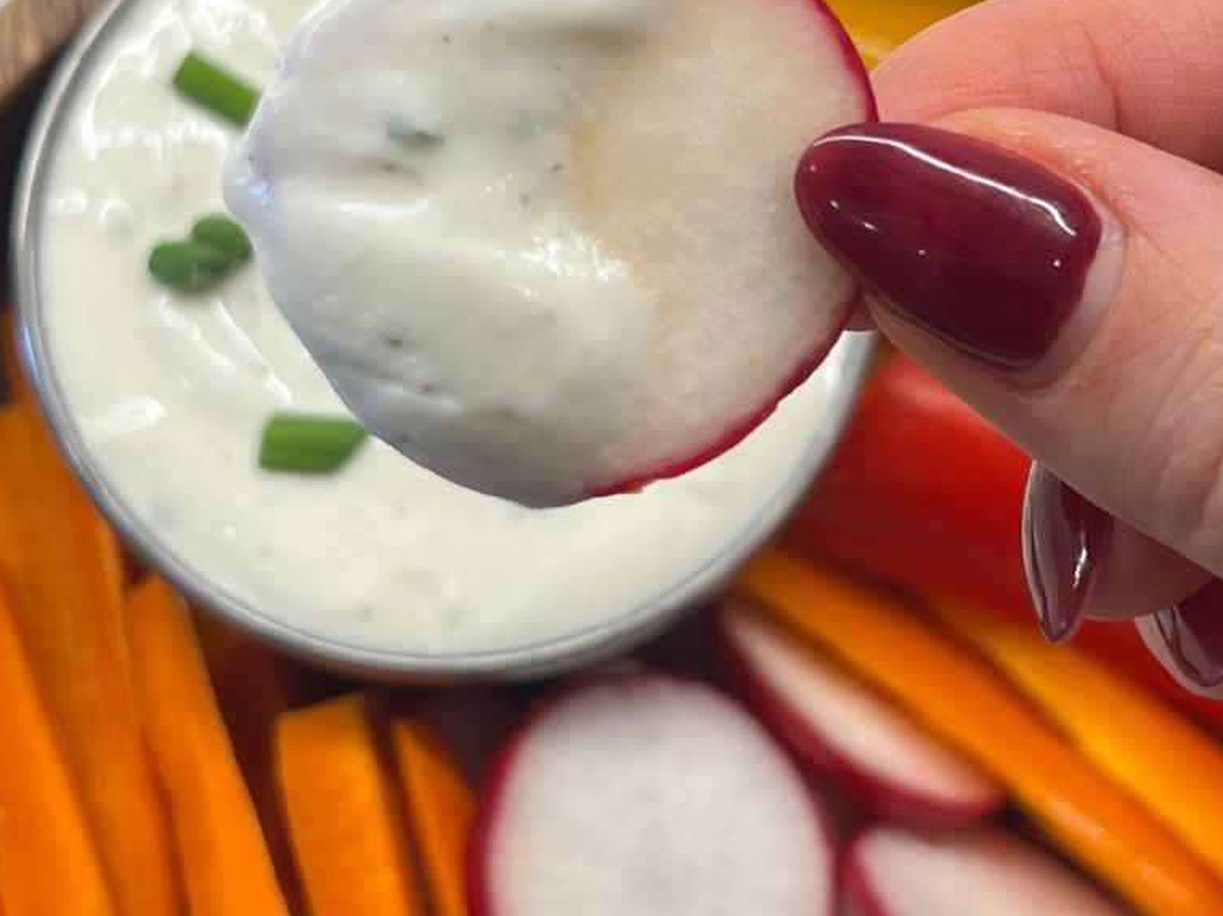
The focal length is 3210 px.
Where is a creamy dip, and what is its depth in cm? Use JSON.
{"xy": [254, 368], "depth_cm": 29.0}
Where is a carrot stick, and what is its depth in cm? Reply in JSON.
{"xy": [79, 676], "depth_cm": 28.5}
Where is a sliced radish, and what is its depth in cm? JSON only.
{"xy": [557, 188], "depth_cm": 20.2}
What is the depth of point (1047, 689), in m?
0.282
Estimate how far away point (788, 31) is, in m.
0.204
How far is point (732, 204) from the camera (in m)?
0.203
